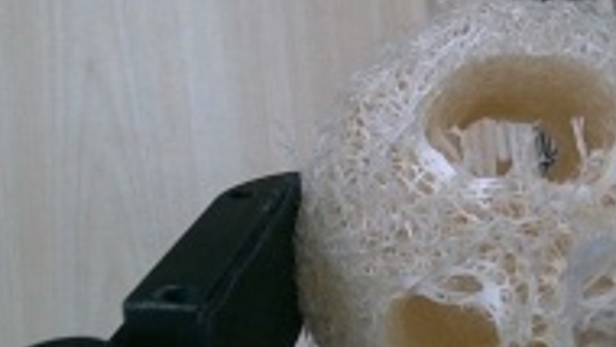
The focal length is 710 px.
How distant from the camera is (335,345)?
8.6cm

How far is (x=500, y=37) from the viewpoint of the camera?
0.082m

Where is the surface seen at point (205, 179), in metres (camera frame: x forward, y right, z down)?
(0.296, -0.039, 0.003)

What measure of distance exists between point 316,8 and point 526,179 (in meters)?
0.228

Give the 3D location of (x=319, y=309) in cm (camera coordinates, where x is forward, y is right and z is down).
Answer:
(8.8, 0.2, 1.7)

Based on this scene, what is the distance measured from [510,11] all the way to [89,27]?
0.256 metres

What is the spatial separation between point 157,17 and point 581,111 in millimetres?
251

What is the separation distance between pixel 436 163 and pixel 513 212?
0.034ft

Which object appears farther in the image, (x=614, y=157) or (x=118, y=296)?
(x=118, y=296)

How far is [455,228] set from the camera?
0.255 feet

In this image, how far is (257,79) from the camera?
11.64 inches

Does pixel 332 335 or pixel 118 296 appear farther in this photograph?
pixel 118 296

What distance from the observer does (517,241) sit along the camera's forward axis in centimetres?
7.5

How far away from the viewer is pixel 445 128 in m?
0.083

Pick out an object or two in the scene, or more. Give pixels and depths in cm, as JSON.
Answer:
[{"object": "sponge", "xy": [539, 280], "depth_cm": 7.4}]

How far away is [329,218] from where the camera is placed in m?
0.086

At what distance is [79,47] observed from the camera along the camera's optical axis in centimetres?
31.0
